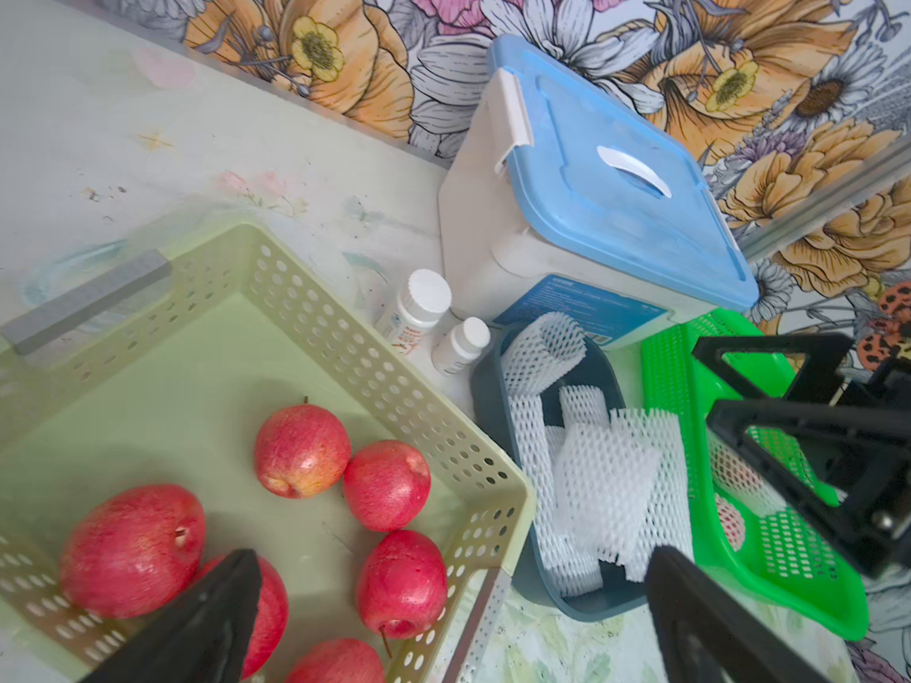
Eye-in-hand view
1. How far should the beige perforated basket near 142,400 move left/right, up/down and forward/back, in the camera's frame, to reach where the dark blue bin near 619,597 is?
Right by 0.349 meters, then down by 0.163 meters, then forward by 0.064 meters.
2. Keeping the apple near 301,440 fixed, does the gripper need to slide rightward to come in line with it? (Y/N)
N.
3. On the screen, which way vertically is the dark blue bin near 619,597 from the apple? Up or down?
Down.
